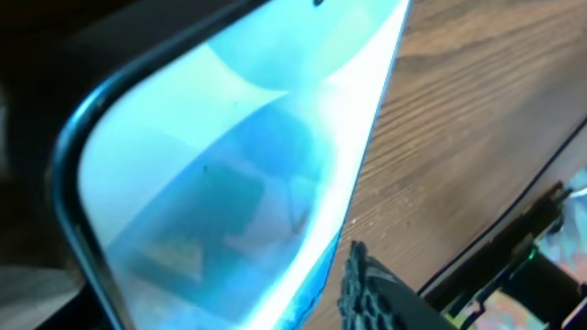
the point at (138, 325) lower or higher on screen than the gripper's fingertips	lower
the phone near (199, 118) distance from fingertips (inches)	2
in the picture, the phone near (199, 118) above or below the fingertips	above
